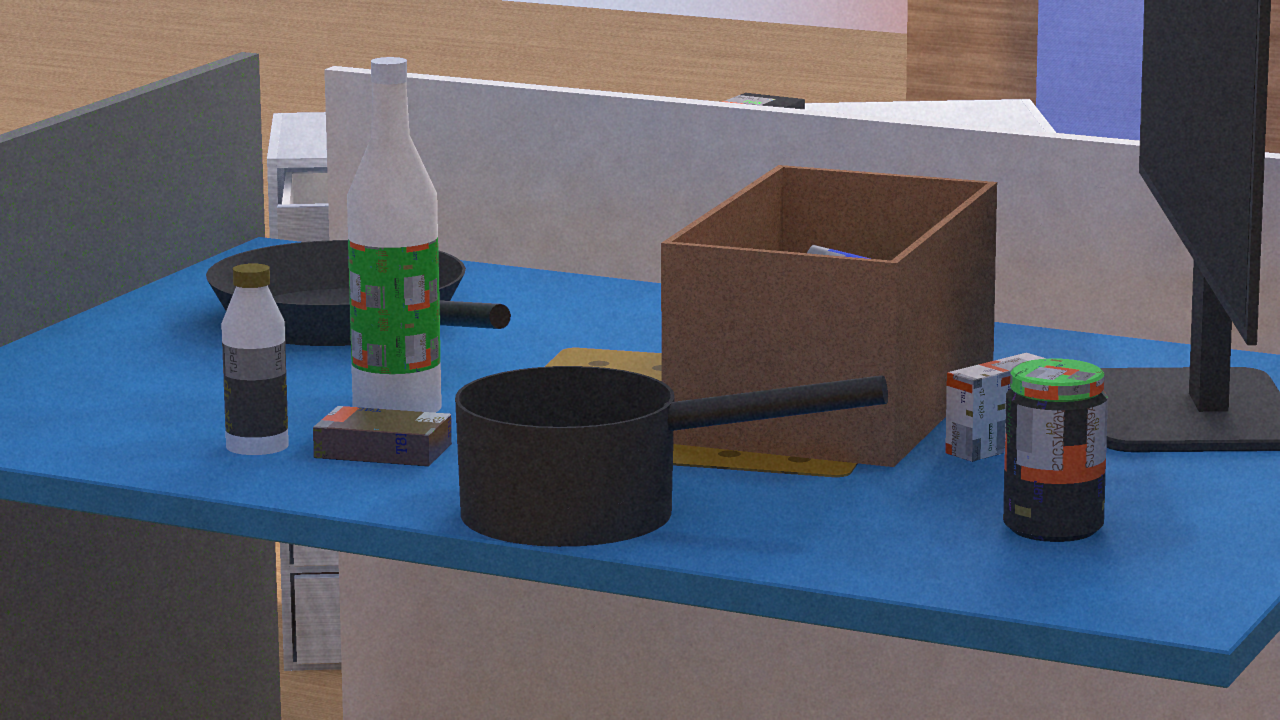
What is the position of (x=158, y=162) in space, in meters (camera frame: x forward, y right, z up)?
(3.624, -0.462, 0.190)

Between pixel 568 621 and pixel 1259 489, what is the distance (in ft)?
3.749

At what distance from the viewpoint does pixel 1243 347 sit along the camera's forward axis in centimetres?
357.0

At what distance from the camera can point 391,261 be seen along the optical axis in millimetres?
3155

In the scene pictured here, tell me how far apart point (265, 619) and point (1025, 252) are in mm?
888

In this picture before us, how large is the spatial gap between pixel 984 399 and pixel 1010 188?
0.608 m

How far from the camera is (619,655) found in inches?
155.75

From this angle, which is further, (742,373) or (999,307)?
(999,307)

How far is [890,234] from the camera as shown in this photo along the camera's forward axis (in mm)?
3314

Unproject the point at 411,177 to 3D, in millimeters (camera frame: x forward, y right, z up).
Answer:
(3151, -191, 152)

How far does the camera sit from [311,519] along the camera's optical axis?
2948mm

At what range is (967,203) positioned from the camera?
319.8cm

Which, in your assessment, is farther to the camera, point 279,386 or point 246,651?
point 246,651

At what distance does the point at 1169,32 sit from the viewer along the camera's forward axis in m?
3.245

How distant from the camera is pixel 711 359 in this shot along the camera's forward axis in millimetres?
3083

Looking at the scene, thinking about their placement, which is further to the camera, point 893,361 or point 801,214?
point 801,214

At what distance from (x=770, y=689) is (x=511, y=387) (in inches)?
38.57
